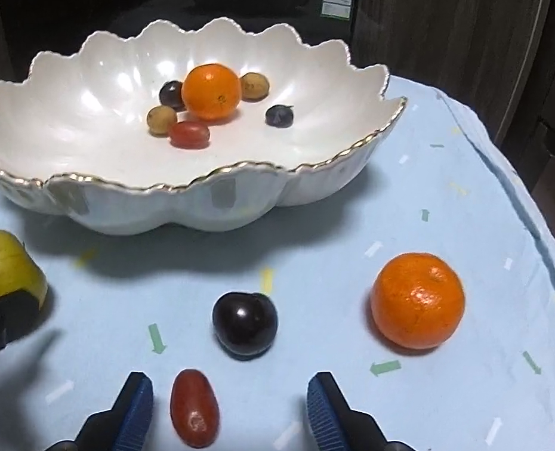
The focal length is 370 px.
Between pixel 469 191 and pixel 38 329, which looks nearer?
pixel 38 329

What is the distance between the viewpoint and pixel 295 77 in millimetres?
309

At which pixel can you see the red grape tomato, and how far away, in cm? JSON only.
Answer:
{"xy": [195, 408], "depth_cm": 11.3}

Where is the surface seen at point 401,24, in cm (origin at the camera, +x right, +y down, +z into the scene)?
(19.9, -31.7, 48.9)

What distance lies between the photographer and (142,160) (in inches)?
9.27

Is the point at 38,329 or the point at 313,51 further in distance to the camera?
the point at 313,51

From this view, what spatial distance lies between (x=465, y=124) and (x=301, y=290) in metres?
0.288

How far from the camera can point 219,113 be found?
0.267 m

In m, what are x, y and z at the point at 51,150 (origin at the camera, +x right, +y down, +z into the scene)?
(-0.160, -0.060, 0.226)

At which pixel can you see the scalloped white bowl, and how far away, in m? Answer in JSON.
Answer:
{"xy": [82, 133], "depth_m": 0.258}

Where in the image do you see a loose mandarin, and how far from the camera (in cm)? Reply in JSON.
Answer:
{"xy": [417, 301], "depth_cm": 14.0}

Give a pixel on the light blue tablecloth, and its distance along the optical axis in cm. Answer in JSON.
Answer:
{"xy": [463, 204], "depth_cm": 24.3}

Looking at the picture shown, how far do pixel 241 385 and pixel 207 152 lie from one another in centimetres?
16.3

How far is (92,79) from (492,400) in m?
0.367

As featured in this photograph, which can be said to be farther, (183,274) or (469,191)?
(469,191)

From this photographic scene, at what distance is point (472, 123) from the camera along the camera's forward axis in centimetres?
34.6

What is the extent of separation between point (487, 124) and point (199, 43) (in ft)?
1.758

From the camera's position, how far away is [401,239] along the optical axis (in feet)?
0.684

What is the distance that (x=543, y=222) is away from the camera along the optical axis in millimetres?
245

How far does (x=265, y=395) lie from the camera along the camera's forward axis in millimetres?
133

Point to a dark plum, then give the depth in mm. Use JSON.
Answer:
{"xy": [244, 325], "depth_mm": 136}

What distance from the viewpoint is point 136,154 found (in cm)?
24.1
